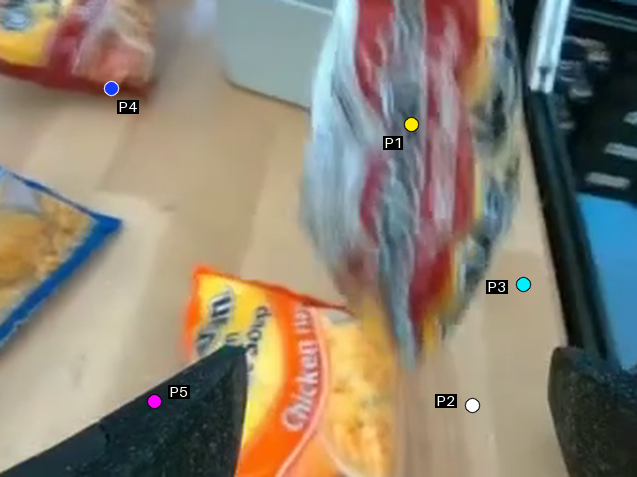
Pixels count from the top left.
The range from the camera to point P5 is 8cm.
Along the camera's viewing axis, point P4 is 42cm out.
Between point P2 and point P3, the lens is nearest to point P2.
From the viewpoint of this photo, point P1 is 14cm away.
